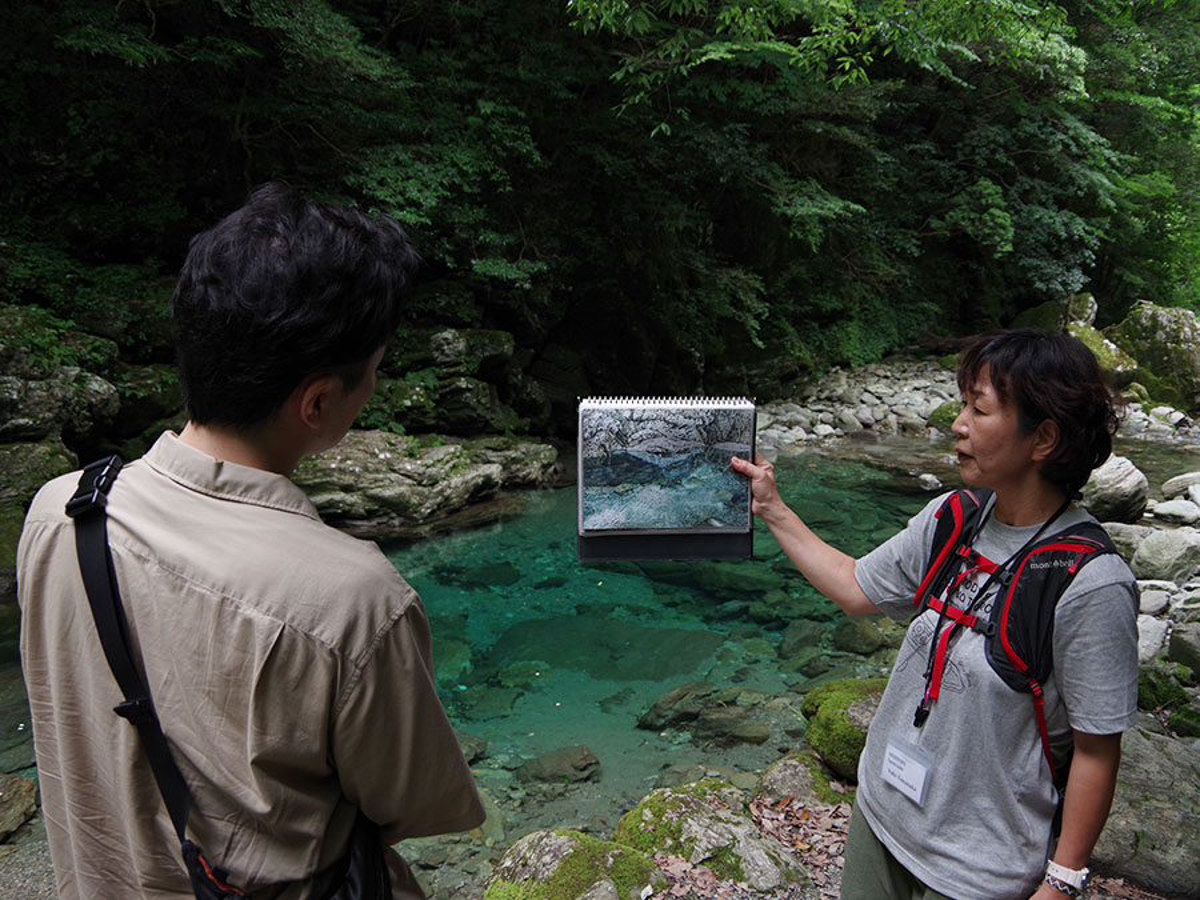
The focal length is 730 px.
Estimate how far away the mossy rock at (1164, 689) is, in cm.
407.4
